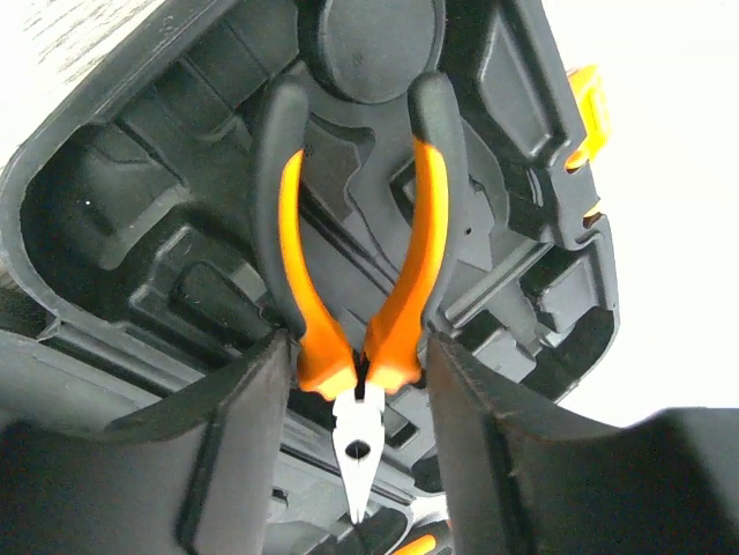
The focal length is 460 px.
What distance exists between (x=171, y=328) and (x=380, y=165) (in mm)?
80

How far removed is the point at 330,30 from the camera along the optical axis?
108mm

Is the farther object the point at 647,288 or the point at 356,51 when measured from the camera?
the point at 647,288

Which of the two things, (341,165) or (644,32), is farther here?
(644,32)

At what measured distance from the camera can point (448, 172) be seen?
11.1 centimetres

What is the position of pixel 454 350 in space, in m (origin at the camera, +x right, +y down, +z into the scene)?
(0.024, 0.018, 0.119)

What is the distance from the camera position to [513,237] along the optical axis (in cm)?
19.9

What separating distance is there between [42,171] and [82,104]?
0.075 ft

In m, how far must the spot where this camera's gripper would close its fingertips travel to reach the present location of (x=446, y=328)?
0.07

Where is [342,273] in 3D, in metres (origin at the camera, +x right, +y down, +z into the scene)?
(-0.008, -0.003, 0.166)

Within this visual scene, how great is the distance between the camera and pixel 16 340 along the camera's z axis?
10.5cm

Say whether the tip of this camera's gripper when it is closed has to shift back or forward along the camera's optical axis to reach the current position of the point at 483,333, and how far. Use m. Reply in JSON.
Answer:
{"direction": "forward", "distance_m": 0.054}

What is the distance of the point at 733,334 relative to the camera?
1.419ft

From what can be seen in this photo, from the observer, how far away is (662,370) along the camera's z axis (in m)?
0.40

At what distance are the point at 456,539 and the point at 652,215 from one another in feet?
0.76

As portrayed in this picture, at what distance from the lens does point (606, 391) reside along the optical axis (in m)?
0.37

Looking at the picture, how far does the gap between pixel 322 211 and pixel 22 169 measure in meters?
0.07

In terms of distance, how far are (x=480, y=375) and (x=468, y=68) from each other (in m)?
0.09

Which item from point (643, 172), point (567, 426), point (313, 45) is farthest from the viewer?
point (643, 172)

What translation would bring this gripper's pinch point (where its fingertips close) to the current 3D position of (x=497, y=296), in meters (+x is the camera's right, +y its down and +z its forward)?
(0.064, -0.011, 0.061)

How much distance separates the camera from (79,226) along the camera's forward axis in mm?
115

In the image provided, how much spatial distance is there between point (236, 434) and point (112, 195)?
6.9 cm

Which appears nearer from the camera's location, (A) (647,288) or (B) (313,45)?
(B) (313,45)

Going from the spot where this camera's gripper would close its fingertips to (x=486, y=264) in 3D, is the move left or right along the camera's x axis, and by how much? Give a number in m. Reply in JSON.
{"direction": "right", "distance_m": 0.051}

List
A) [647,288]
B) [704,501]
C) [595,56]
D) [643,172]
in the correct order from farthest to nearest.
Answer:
1. [647,288]
2. [643,172]
3. [595,56]
4. [704,501]

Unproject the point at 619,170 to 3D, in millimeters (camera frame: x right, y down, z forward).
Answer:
(128, -56, 225)

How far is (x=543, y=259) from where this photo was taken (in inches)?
8.11
